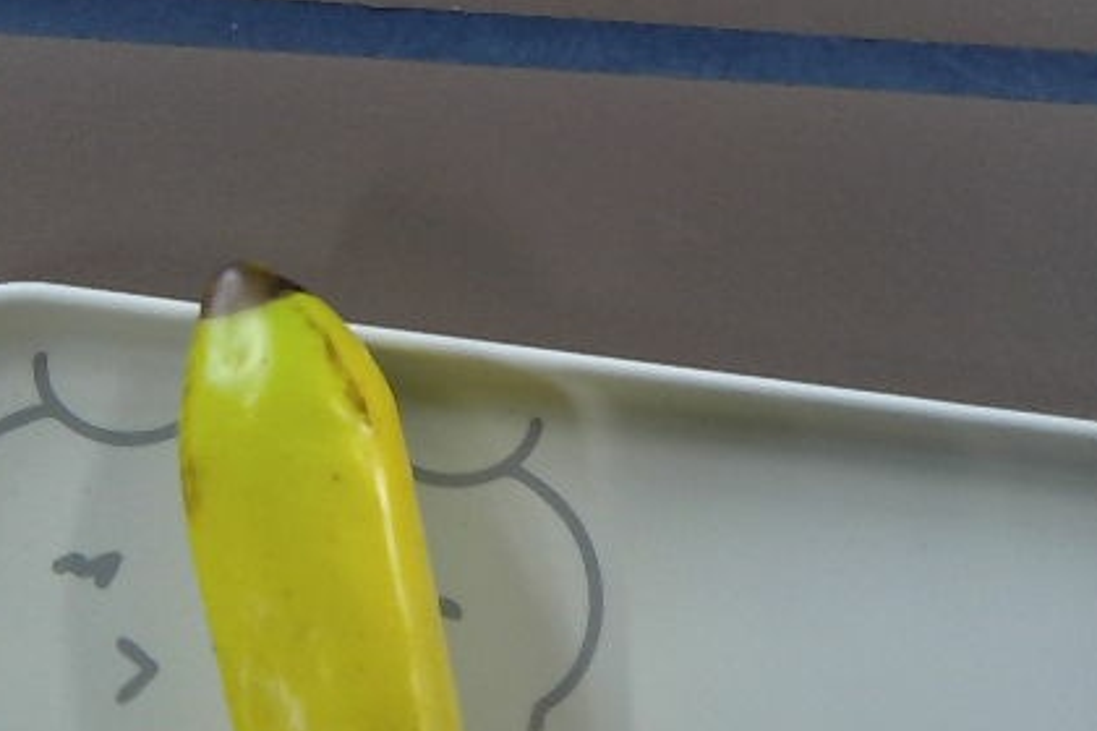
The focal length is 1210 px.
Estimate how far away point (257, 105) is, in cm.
21.5
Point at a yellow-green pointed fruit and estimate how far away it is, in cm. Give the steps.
Location: (317, 580)
Edge pixels: (196, 572), (421, 525)
Apparent size = √((421 - 196)² + (572 - 525)²) = 230 px
True size ≈ 3.2 cm
Depth = focal length × true size / apparent size = 1210 × 3.2 / 230 = 16.8 cm
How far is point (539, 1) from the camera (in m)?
0.22
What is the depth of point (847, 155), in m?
0.22
